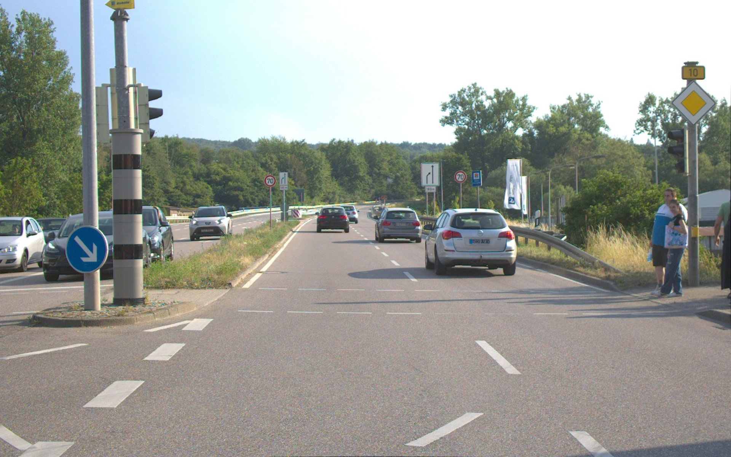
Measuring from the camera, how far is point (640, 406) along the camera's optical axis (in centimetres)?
1003

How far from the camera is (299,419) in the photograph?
9.35m

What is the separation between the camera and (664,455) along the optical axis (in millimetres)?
7999

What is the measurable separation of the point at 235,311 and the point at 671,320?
5.99 metres

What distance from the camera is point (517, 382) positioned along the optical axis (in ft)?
36.9

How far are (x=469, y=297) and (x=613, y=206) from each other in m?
21.4

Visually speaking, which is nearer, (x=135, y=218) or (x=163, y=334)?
(x=163, y=334)

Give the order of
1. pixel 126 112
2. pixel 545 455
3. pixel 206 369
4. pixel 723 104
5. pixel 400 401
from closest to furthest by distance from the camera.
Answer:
pixel 545 455 → pixel 400 401 → pixel 206 369 → pixel 126 112 → pixel 723 104

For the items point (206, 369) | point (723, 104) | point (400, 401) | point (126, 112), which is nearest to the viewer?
point (400, 401)

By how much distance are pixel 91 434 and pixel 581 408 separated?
3.69 m

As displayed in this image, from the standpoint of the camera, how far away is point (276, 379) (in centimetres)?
1149

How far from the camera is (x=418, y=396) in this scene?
10.4 m

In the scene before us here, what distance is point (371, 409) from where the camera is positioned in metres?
9.90

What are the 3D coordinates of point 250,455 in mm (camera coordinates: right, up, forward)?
(-686, -1402, 7951)

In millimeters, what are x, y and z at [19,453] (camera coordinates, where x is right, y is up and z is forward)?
(-2102, -1392, 7970)

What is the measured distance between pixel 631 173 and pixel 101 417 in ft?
116

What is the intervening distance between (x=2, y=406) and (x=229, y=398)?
172cm

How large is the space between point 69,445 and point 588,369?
565 centimetres

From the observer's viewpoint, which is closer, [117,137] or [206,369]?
[206,369]

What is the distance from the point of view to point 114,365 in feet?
40.4

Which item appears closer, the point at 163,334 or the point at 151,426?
the point at 151,426

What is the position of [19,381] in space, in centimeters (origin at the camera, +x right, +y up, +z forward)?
(-295, -134, 1119)

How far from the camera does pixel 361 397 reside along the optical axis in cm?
1043
